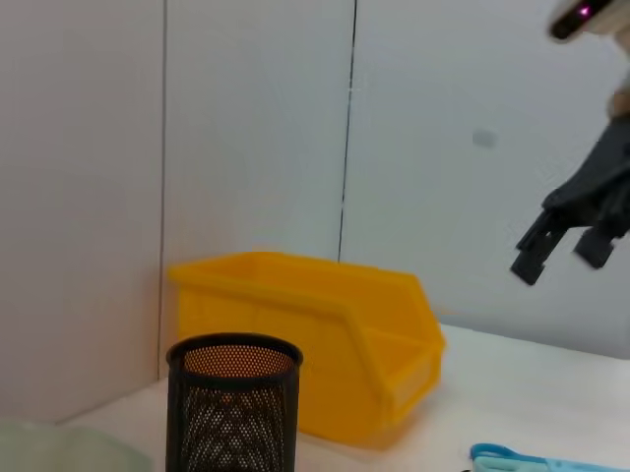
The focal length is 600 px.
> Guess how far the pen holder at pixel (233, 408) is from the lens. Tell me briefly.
About 13 inches.
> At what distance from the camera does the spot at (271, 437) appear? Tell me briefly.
14 inches.
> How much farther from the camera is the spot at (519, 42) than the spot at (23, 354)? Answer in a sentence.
That's about 14 inches.
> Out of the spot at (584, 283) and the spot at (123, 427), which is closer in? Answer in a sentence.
The nearer one is the spot at (123, 427).
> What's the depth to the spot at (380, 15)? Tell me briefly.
Estimated at 34 inches.
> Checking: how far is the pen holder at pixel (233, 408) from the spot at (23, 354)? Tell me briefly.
Straight line: 8 inches.
